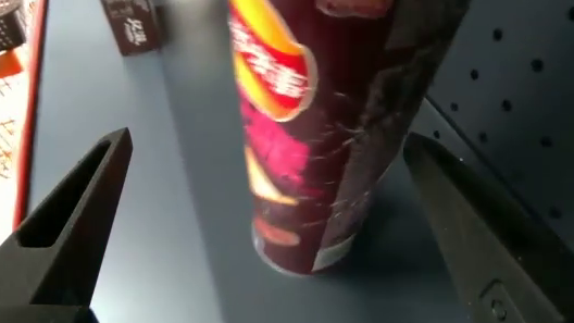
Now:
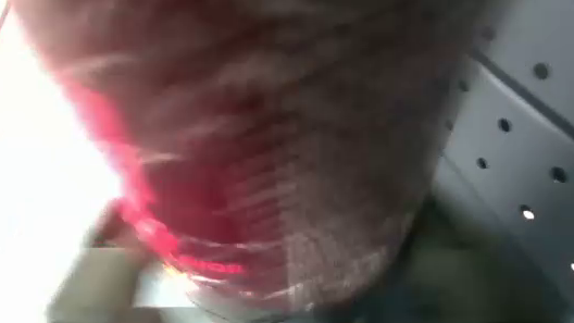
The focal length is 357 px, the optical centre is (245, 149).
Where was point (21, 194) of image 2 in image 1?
hidden
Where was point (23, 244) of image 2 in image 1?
hidden
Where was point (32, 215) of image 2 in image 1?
hidden
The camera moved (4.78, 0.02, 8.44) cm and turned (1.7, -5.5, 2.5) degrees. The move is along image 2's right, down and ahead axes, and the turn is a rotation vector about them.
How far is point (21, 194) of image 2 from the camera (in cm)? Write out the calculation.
Same point in image 1: hidden, so can't triangulate
Estimated depth ≈ 22.1 cm
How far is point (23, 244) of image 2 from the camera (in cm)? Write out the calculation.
Same point in image 1: hidden, so can't triangulate
Estimated depth ≈ 19.9 cm
